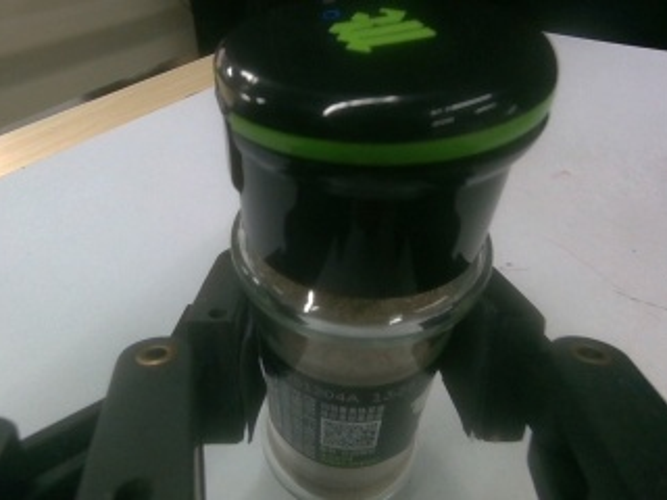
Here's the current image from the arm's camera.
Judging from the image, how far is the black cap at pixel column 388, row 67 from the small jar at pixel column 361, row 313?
About 2.7 cm
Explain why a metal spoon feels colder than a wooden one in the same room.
Metal conducts heat away from your hand faster than wood does.
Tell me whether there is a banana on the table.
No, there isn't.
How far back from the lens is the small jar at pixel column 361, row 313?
About 5.5 cm
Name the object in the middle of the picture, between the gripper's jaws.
A glass spice jar
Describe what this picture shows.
A black gripper holds a glass jar of brownish powder with a black and green lid above a pale tabletop.
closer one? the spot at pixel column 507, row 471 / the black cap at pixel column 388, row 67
The black cap at pixel column 388, row 67
